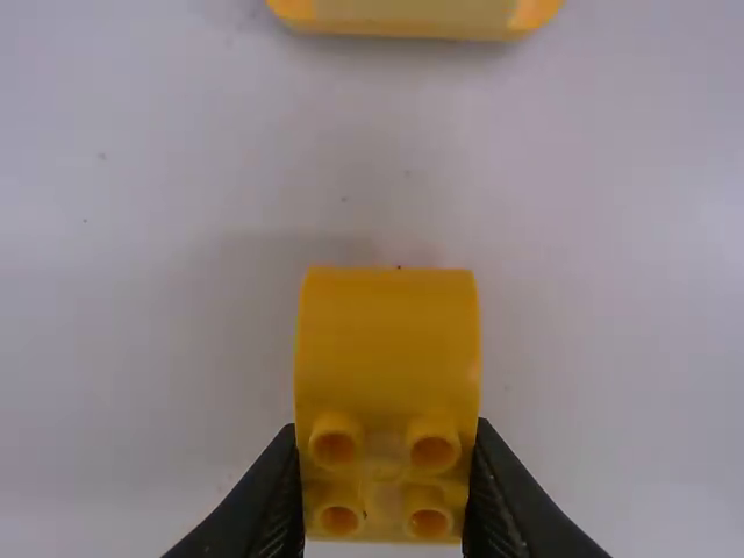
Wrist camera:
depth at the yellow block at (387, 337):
3.1 inches
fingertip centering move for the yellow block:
0.0 inches to the right, then 1.2 inches up
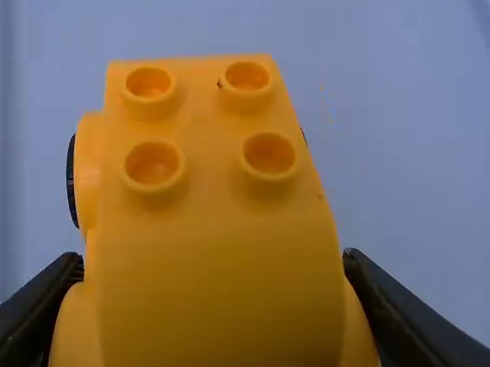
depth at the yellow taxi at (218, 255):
2.5 inches
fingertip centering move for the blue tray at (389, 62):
4.0 inches to the right, then 0.3 inches up
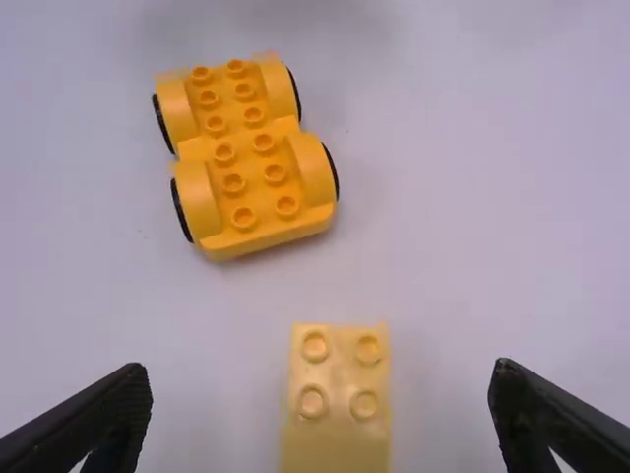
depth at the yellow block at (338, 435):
4.3 inches
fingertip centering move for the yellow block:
0.2 inches to the right, then 0.9 inches down
